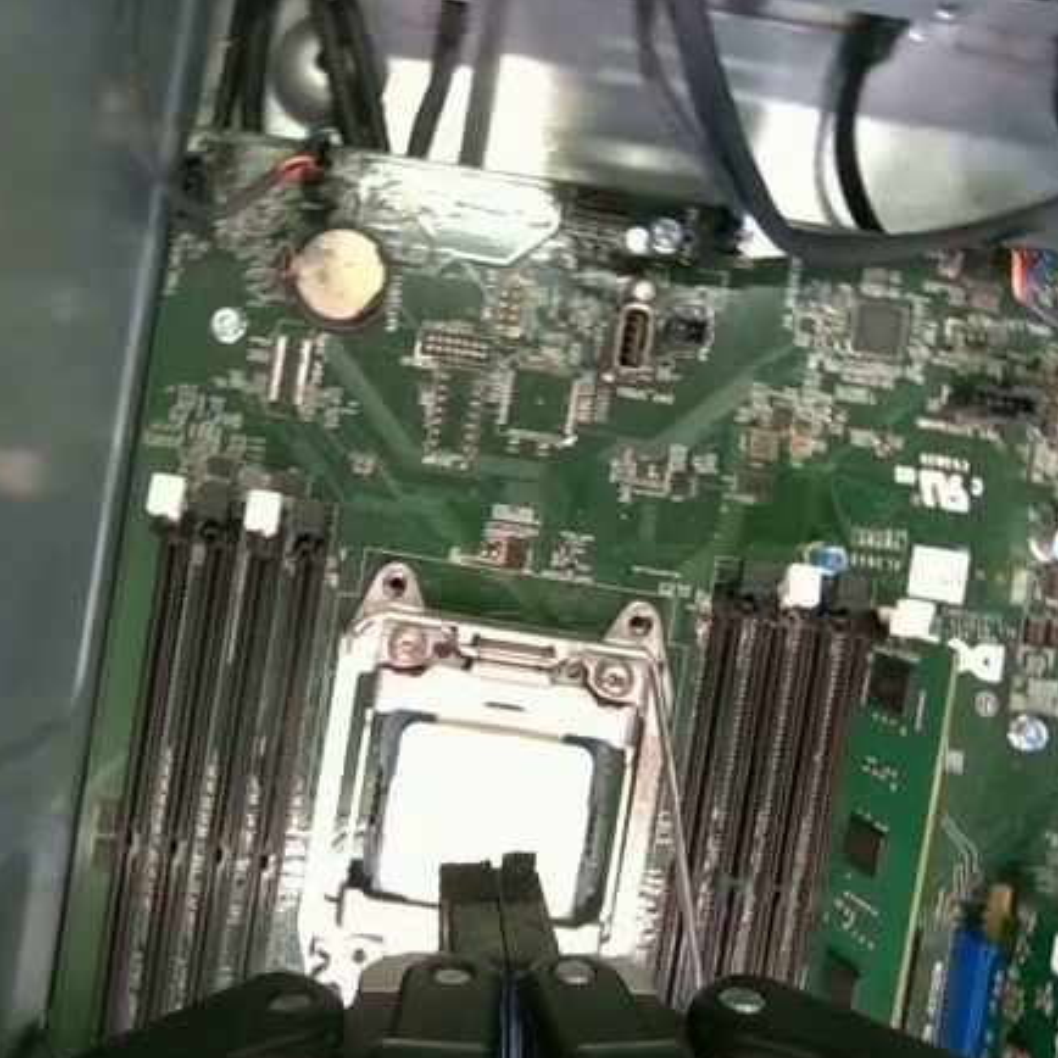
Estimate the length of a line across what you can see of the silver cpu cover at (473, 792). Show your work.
Actual span ≈ 7.5 cm
Opposite edges: (321, 771), (654, 817)
Apparent span = √((654 - 321)² + (817 - 771)²) = 336 px
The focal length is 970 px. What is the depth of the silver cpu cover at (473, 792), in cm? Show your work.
Depth = focal length · actual span / apparent span = 970 · 7.5 / 336 = 21.7 cm
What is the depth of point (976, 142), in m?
0.233
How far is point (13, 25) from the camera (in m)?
0.139
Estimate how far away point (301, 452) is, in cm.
21.9
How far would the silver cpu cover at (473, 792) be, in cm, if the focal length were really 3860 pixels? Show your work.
Depth = focal length · actual span / apparent span = 3860 · 7.5 / 336 = 86.2 cm
